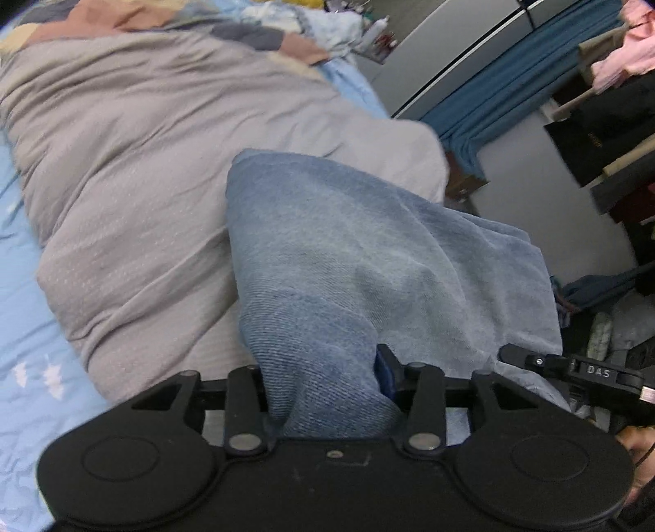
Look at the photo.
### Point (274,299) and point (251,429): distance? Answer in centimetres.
Straight line: 5.5 cm.

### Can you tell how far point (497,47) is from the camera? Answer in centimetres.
Point (497,47) sits about 105.2 cm away.

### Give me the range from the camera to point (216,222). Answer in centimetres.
Depth: 19.2 cm.

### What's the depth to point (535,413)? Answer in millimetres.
The camera is 62 mm from point (535,413).

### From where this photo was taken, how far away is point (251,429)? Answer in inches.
Somewhere near 2.6 in.

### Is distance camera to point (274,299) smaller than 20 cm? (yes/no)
yes

